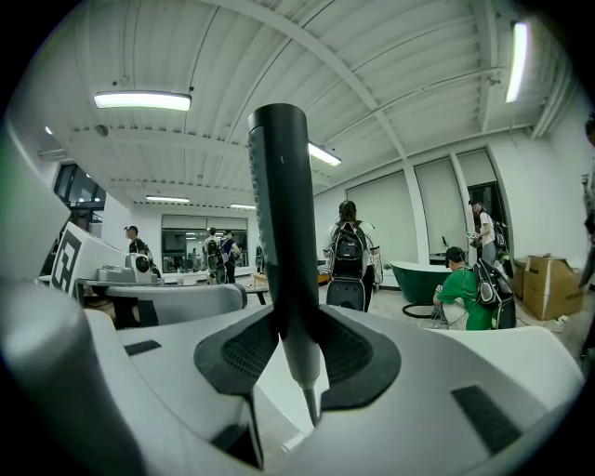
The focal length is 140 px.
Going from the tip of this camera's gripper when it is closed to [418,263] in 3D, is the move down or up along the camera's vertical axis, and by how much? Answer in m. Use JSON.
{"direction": "down", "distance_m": 0.461}

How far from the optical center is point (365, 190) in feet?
10.56

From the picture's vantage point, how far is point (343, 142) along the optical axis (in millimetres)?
2263

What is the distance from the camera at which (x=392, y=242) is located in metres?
2.76

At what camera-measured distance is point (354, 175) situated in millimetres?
3143

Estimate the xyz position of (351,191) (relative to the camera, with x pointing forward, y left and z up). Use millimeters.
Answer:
(3525, -1378, 1205)

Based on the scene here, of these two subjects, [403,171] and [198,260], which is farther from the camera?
[198,260]

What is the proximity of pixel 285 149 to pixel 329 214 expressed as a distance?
4.09 metres

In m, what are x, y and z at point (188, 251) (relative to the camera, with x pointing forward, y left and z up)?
(4.434, 4.178, -0.535)

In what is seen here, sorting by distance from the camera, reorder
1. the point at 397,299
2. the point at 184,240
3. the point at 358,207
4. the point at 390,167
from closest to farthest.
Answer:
the point at 397,299 < the point at 390,167 < the point at 358,207 < the point at 184,240

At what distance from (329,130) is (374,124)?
744 millimetres

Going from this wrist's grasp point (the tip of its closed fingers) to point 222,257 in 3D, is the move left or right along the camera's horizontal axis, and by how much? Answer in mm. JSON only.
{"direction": "left", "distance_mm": 1756}

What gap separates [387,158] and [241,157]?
294.4cm

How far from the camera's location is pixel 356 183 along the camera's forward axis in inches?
131.83

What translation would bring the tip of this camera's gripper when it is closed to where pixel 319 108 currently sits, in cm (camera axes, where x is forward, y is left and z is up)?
(141.7, -27.1, 182.7)

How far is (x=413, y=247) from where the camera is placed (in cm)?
242.7

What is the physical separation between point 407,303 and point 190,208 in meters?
6.75

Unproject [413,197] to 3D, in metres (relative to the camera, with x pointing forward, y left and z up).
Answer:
(2.322, -2.269, 0.796)

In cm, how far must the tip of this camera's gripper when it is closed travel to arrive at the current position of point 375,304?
263.4

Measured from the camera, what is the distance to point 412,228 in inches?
96.12

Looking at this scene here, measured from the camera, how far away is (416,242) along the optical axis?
7.786ft

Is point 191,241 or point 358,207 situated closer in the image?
point 358,207

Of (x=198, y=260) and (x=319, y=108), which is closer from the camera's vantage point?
(x=319, y=108)

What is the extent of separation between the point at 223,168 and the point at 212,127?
1.24 m

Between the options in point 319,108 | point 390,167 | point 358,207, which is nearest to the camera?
point 319,108

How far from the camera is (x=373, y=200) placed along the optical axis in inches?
121.42

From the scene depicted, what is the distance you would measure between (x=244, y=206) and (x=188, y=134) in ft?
9.49
